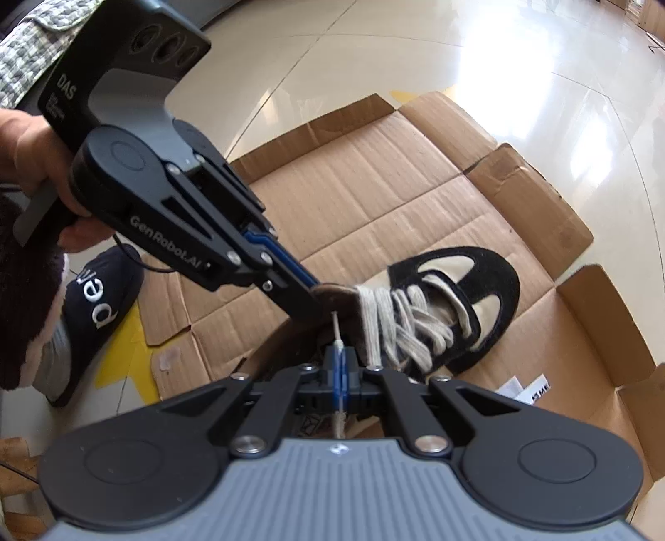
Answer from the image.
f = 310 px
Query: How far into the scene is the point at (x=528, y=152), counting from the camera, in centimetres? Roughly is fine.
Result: The camera is 31 cm from the point at (x=528, y=152).
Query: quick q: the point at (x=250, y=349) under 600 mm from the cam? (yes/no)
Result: yes
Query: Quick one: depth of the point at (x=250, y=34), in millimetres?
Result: 540 mm, roughly.
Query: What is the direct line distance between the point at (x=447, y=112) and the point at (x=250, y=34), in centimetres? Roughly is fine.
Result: Looks like 55 cm.
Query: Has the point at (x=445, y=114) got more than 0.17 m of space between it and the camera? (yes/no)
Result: yes
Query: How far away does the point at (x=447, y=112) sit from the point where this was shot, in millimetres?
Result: Approximately 324 mm.
